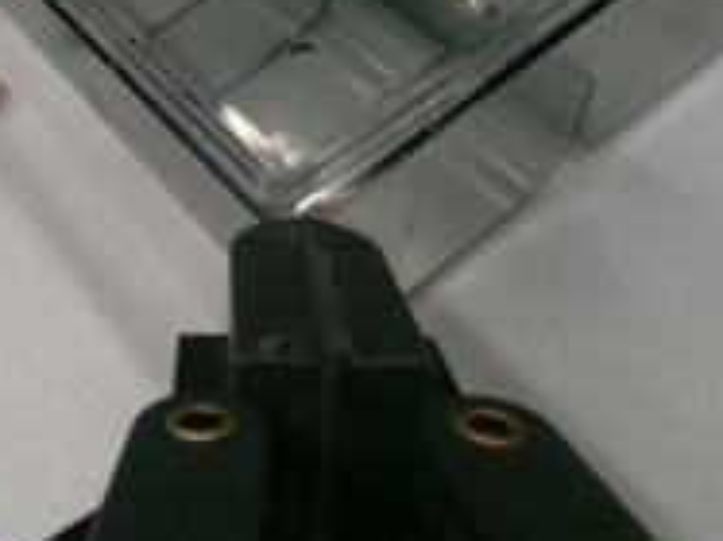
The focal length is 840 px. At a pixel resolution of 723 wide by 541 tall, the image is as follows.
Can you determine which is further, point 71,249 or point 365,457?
point 71,249

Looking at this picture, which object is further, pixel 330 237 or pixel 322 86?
pixel 322 86

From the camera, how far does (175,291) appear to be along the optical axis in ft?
0.503

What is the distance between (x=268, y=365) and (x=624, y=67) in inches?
3.92

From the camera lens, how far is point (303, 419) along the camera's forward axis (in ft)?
0.247

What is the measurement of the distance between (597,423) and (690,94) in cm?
7.1

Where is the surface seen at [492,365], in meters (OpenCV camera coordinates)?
(0.021, 0.015, 0.146)

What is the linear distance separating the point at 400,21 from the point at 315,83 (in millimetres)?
24

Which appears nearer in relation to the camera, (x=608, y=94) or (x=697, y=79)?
(x=608, y=94)

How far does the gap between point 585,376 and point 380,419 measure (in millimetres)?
77

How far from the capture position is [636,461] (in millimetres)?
138

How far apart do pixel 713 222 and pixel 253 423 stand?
115 millimetres

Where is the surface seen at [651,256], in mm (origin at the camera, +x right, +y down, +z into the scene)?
(49, -3, 156)

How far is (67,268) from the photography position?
0.156 m

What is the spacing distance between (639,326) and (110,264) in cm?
9.4

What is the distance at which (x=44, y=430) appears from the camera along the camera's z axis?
0.461 feet

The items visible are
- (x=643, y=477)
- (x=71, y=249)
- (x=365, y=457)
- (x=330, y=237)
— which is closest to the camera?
(x=365, y=457)

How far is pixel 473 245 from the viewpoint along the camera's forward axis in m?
0.157

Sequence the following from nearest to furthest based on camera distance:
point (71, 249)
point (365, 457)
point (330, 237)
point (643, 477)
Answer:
point (365, 457) < point (330, 237) < point (643, 477) < point (71, 249)

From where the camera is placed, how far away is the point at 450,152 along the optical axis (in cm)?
12.6

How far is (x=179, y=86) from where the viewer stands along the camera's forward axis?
0.119m

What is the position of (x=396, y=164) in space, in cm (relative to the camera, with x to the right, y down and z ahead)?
(0.4, -1.5, 11.7)

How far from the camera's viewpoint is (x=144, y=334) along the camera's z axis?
14.9 cm
